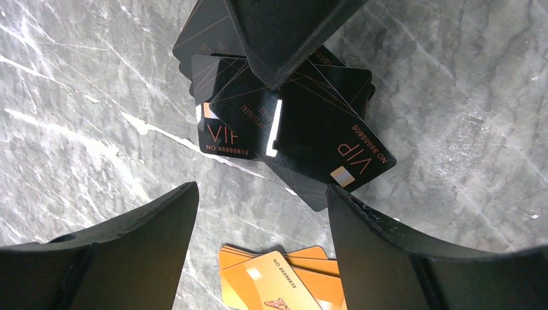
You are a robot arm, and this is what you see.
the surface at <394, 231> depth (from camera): 8.5 cm.
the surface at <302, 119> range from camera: 13.4 cm.
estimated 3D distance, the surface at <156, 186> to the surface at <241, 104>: 9.7 cm.
